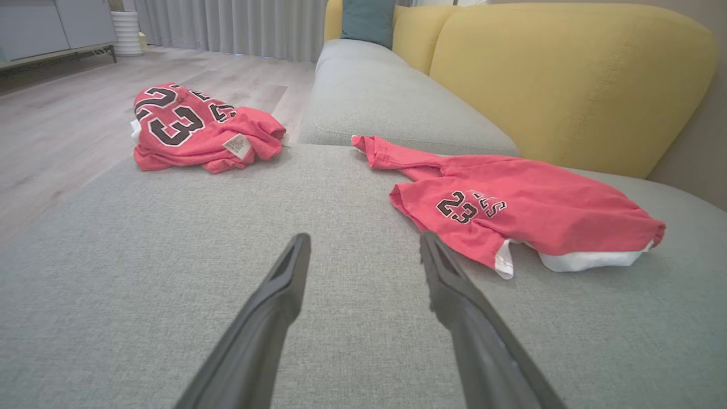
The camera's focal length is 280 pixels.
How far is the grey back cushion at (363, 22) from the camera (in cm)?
250.9
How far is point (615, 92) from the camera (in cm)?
55.8
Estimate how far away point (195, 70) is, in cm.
237.3
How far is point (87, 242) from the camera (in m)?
0.232
